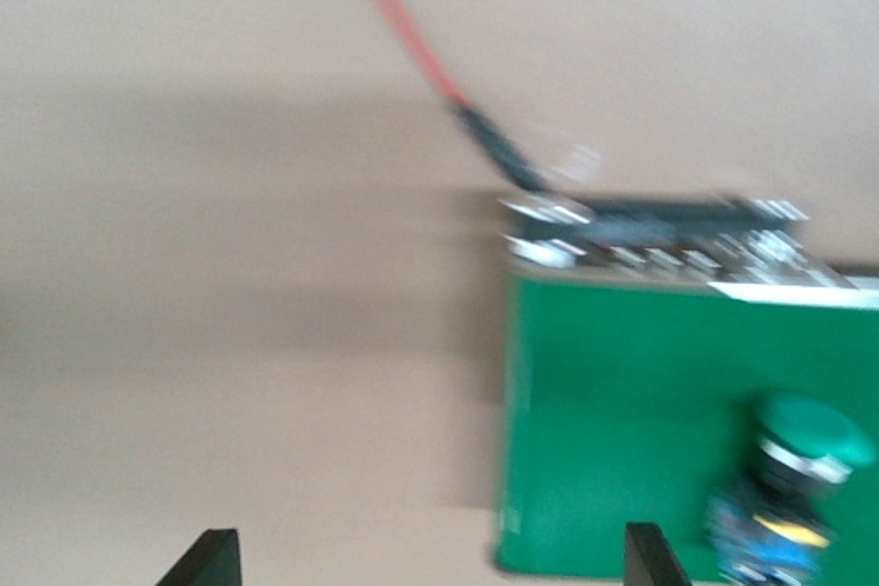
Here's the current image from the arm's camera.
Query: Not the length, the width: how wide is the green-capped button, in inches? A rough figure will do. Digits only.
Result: 1
